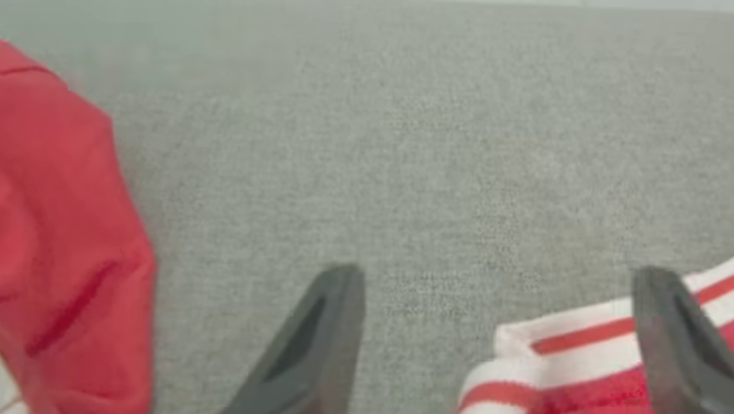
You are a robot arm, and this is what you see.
The spot at (218, 315) is at a depth of 18.5 centimeters.
The Euclidean distance from the spot at (218, 315) to the spot at (150, 280) measures 2.1 centimeters.
The range from the camera to the spot at (196, 105) is 26.3 centimeters.
